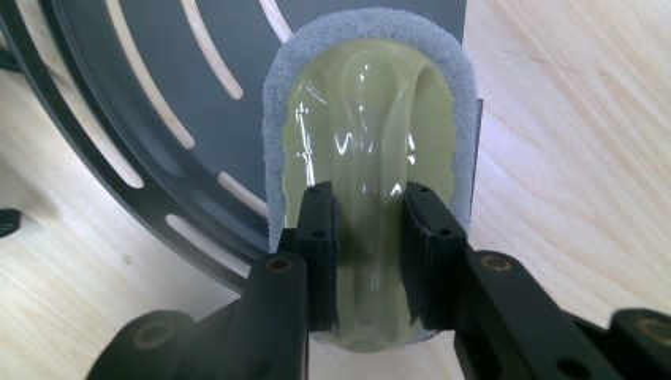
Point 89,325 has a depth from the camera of 226 millimeters.
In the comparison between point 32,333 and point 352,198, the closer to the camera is point 352,198.
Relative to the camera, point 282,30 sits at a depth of 183 millimeters.
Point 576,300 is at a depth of 210 millimeters.
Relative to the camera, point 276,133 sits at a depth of 133 millimeters.
